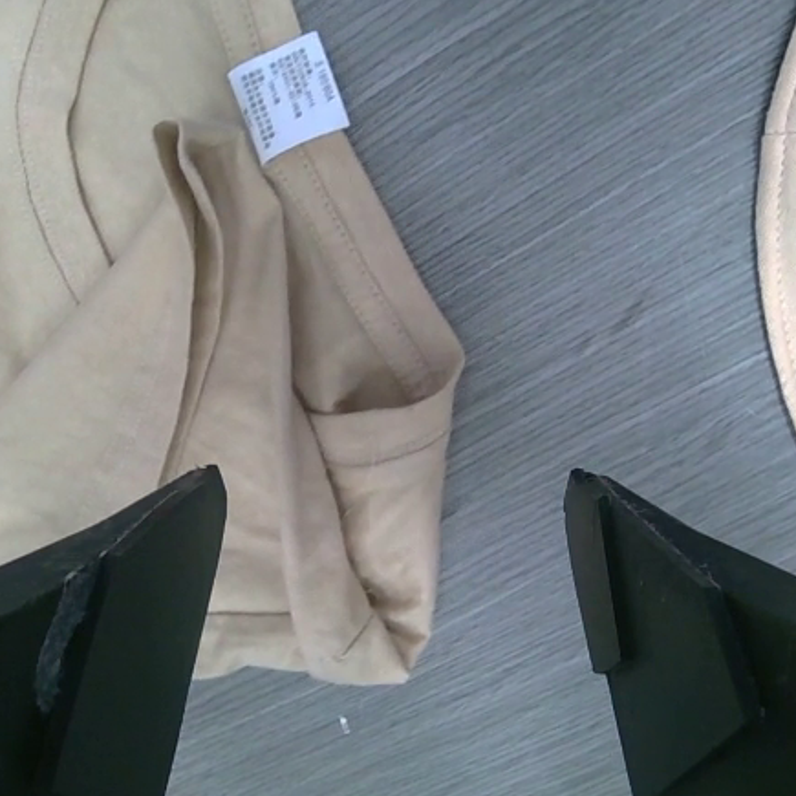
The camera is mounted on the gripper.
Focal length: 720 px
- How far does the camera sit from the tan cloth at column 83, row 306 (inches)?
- 9 inches
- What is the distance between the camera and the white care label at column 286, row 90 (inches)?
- 9 inches
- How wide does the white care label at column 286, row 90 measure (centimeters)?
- 3 centimeters
